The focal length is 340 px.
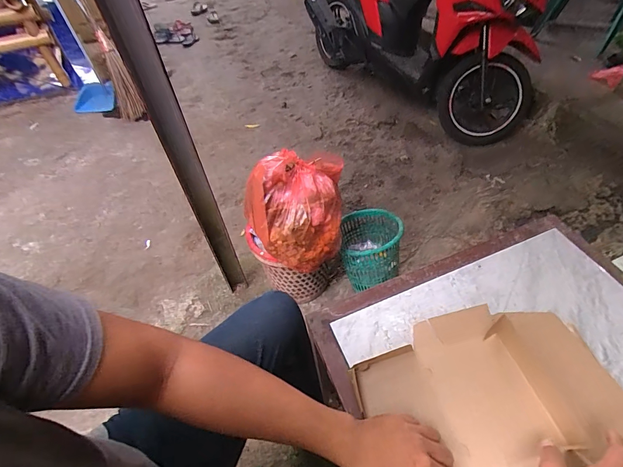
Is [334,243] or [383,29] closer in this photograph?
[334,243]

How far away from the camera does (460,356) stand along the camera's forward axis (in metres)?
0.523

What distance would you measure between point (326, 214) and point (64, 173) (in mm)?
1833

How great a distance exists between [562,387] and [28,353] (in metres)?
0.632

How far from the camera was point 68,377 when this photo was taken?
0.287 meters

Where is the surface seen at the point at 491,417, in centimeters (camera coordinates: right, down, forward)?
(25.1, 25.7, 47.4)

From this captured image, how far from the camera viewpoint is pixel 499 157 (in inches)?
73.06

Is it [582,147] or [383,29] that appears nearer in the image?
[582,147]

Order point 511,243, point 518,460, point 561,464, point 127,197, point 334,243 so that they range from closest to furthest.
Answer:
point 561,464, point 518,460, point 511,243, point 334,243, point 127,197

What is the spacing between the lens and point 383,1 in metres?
2.118

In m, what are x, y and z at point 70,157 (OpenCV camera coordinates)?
(-1.469, -0.465, 2.070)

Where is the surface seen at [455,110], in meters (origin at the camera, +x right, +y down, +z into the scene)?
(0.833, -0.715, 1.964)

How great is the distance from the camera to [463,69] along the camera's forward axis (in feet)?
6.090

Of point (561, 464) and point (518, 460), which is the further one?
point (518, 460)

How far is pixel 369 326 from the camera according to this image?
59.0 cm

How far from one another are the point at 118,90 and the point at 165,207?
1.045 metres

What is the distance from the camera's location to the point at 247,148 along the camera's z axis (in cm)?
204.9

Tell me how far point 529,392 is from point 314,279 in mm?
839

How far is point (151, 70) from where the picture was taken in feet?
2.601

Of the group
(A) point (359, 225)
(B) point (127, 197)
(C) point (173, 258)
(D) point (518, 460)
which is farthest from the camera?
(B) point (127, 197)

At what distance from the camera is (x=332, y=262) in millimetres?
1449

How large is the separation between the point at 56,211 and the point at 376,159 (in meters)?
1.731

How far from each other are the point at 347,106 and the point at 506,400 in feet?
6.999
